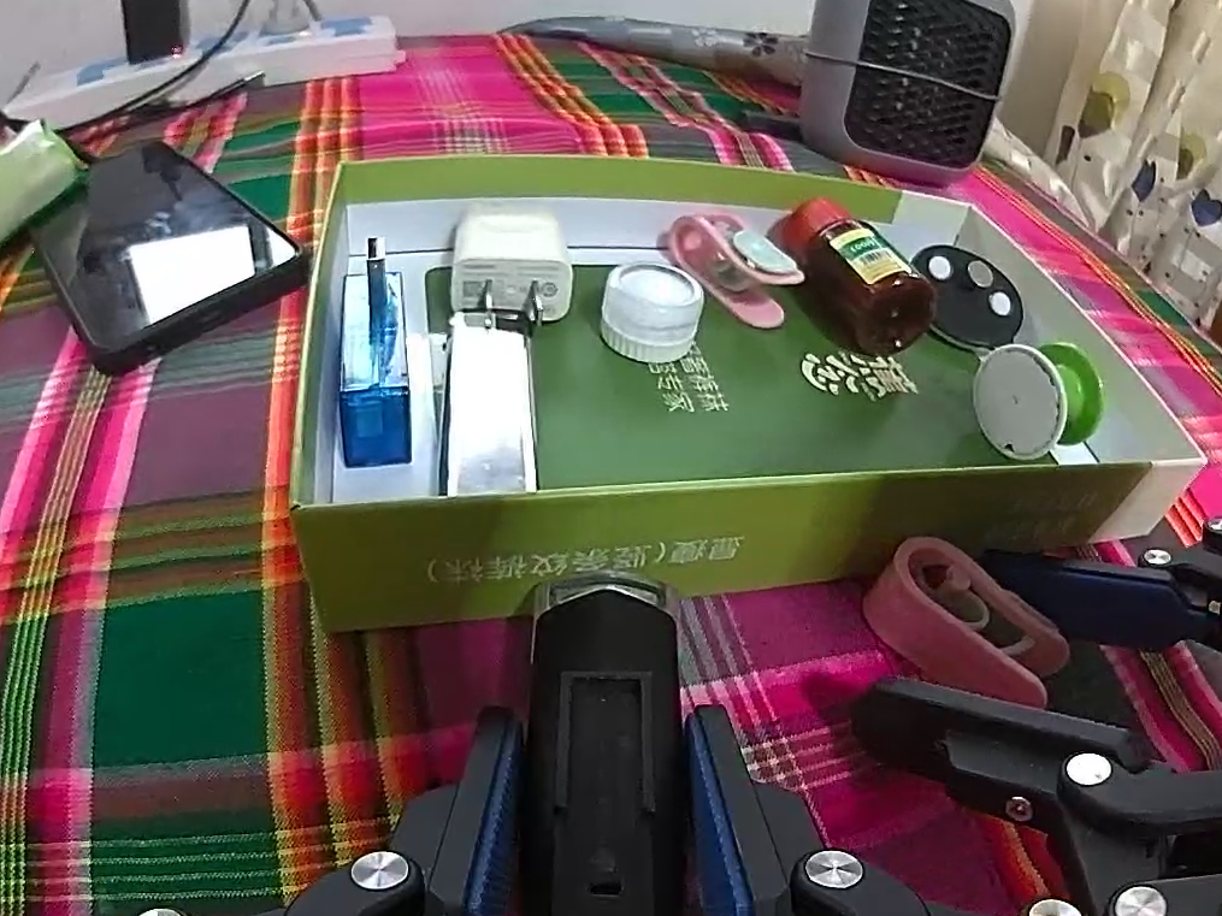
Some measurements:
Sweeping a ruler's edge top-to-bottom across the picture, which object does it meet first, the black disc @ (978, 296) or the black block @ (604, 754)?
The black disc
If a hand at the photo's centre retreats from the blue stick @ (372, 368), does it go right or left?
Right
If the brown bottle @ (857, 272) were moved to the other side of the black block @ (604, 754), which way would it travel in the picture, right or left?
Left
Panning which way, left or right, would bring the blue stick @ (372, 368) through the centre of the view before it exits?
Left
